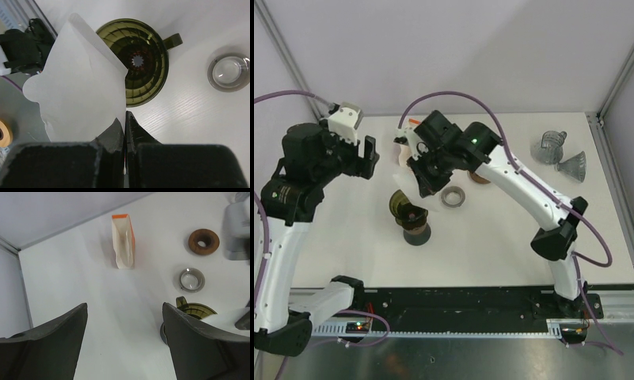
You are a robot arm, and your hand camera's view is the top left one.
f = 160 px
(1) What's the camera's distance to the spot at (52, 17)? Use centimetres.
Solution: 43.2
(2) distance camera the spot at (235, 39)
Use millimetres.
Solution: 323
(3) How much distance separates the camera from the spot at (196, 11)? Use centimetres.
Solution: 33.0
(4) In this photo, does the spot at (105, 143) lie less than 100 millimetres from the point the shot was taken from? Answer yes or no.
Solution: yes
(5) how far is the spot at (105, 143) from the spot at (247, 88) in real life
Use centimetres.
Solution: 38.3
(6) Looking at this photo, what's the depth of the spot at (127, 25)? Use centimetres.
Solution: 18.5
